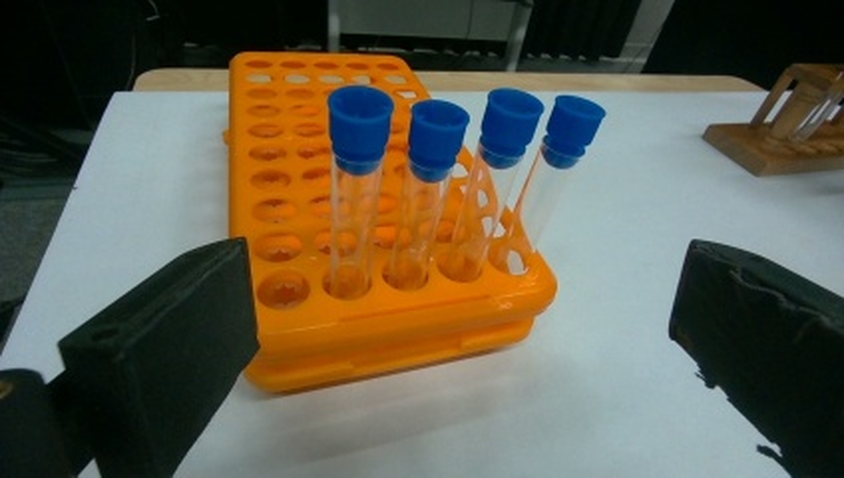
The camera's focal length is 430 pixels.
longest dimension the blue cap at (359,104)
Answer in m. -> 0.022 m
Grasp planning: width of the blue cap at (359,104)? Answer in m. -> 0.015 m
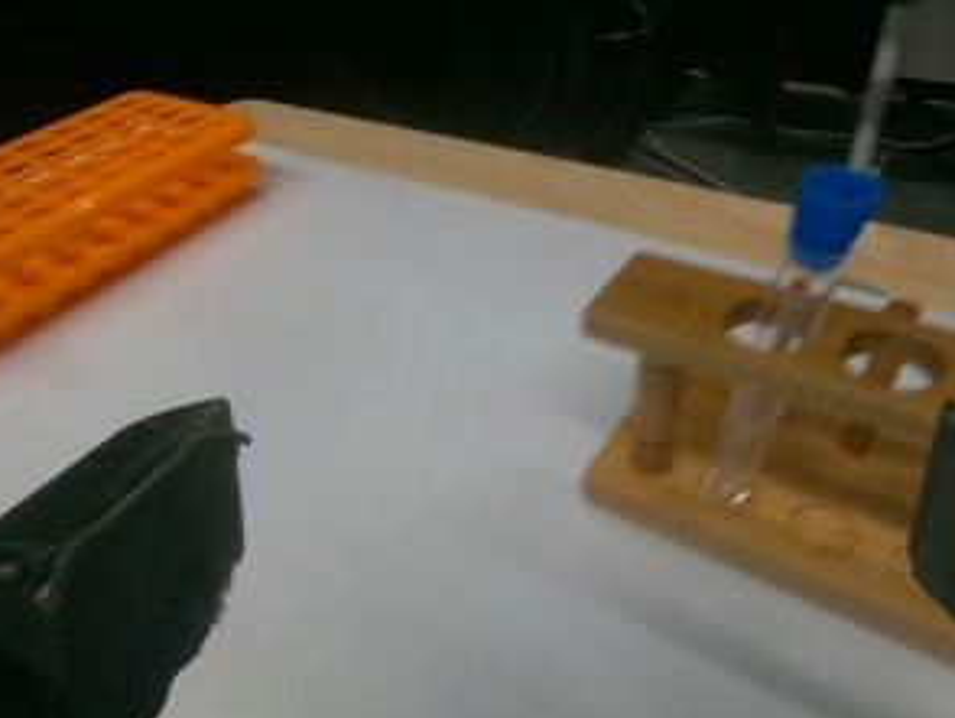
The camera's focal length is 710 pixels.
longest dimension the cap
Answer in m. -> 0.021 m
Grasp planning: width of the cap? Answer in m. -> 0.014 m
